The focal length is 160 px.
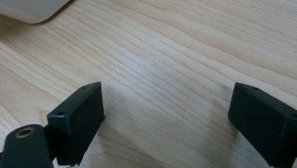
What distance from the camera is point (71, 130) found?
61 millimetres

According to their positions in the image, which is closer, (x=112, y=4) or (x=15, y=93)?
(x=15, y=93)

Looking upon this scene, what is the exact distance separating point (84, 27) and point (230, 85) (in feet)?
0.41

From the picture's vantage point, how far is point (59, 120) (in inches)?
2.34

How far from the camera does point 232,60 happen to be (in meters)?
0.12

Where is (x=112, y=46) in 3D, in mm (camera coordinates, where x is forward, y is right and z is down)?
(128, -29, -30)

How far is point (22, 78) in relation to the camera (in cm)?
11.6

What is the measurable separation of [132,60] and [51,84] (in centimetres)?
6.0

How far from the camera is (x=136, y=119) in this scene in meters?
0.10

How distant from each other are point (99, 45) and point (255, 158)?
0.425ft

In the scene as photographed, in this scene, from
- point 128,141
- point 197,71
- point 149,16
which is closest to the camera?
point 128,141

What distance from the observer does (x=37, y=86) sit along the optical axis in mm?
113

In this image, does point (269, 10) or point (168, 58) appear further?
point (269, 10)

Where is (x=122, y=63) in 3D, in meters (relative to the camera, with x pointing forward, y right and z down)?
(0.121, -0.020, -0.016)

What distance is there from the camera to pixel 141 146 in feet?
0.30

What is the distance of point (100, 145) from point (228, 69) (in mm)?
102

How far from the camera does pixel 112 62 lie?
12.1 cm

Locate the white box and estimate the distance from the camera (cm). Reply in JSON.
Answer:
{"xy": [30, 9], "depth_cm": 12.6}
